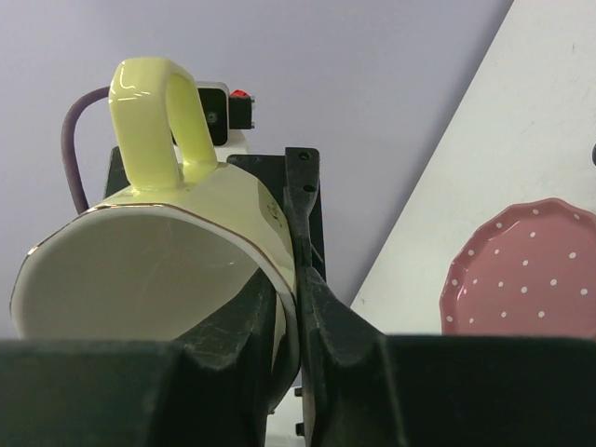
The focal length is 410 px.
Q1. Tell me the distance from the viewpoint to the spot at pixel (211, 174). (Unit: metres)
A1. The depth of the spot at pixel (211, 174) is 0.149 m.

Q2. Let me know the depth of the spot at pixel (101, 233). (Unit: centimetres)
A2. Along the camera's viewing axis, the spot at pixel (101, 233) is 12.7 cm out.

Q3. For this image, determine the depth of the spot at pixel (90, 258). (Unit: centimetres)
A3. The camera sees the spot at pixel (90, 258) at a depth of 12.6 cm.

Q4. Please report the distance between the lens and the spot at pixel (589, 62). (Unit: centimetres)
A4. The spot at pixel (589, 62) sits 52.8 cm from the camera.

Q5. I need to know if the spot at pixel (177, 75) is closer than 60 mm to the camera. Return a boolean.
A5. false

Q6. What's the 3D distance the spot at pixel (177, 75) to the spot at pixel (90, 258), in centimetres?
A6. The estimated distance from the spot at pixel (90, 258) to the spot at pixel (177, 75) is 6.5 cm.

